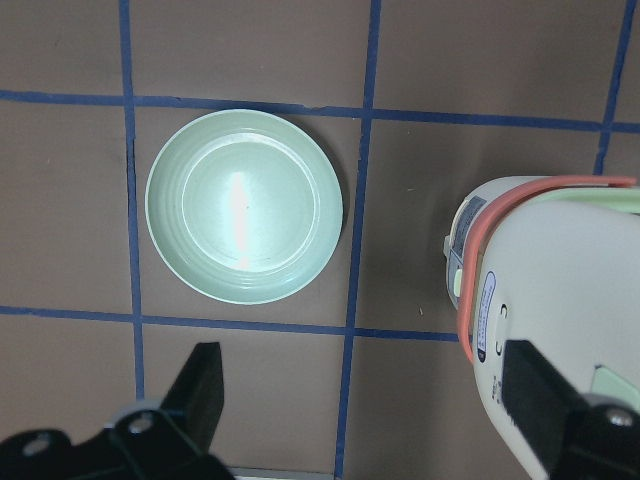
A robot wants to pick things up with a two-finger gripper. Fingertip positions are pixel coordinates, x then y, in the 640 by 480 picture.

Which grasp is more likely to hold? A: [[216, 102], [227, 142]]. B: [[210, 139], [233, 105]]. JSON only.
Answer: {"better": "A", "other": "slips"}

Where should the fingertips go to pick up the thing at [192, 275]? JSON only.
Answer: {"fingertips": [[188, 113], [211, 152]]}

